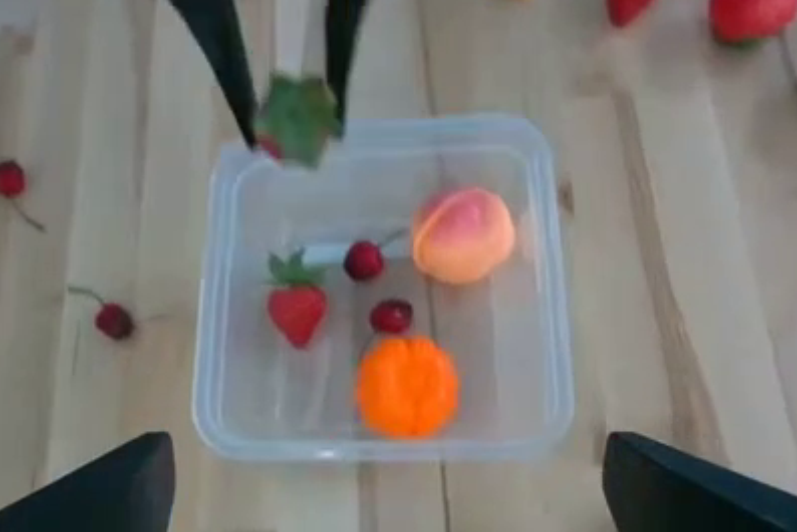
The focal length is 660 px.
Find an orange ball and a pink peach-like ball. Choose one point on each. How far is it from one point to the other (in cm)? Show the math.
Orange ball: at (408, 384), depth ≈ 31.6 cm
Pink peach-like ball: at (464, 231), depth ≈ 32.9 cm
Offset in the image plane ≈ 8.1 cm
Depth offset = 32.9 - 31.6 = 1.3 cm
Distance = √(offset in the image plane² + depth offset²) = √(8.1² + 1.3²) = 8.2 cm
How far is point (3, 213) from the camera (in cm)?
42.3
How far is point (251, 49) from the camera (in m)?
0.438
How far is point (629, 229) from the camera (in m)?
0.366
